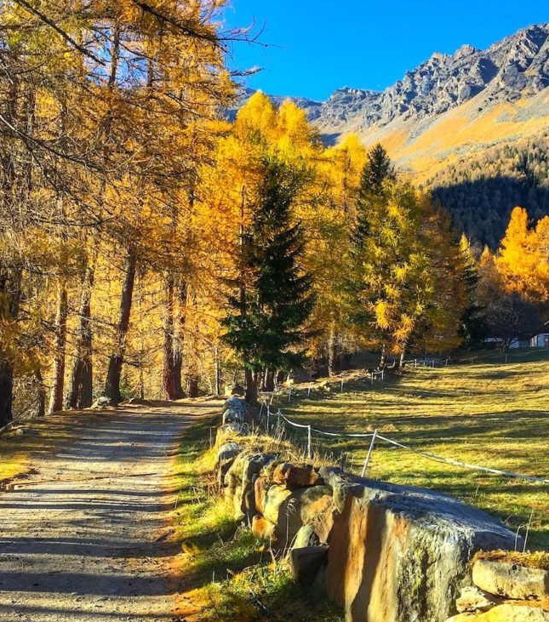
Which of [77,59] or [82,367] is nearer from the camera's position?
[77,59]

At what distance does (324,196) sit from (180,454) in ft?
55.6

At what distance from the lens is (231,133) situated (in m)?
19.5

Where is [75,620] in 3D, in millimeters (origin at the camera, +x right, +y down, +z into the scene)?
(-1529, 2373, 4511)

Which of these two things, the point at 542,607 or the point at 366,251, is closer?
the point at 542,607

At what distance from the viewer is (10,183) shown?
4.93 metres

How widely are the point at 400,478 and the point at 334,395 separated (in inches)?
586

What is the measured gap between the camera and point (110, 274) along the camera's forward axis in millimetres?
16750

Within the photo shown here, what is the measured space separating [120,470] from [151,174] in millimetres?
6582

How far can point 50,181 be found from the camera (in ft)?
14.4

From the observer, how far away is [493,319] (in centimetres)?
6518

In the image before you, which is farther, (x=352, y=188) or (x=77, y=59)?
(x=352, y=188)

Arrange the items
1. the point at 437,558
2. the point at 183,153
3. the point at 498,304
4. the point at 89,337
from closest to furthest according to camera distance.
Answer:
the point at 437,558 < the point at 183,153 < the point at 89,337 < the point at 498,304

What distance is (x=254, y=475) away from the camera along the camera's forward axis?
6932 mm

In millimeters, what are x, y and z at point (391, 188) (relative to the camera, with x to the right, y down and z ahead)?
(6168, -6517, 31337)

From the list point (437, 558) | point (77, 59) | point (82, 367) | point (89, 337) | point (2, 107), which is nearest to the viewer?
point (437, 558)

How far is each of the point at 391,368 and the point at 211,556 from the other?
31.3m

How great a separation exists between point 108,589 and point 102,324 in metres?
10.4

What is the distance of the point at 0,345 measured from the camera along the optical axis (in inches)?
424

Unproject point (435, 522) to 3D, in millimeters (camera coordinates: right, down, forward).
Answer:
(995, 1306, 3708)

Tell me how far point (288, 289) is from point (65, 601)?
13.5 meters

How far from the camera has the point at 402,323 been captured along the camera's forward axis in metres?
31.8

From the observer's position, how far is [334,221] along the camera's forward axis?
87.1 feet
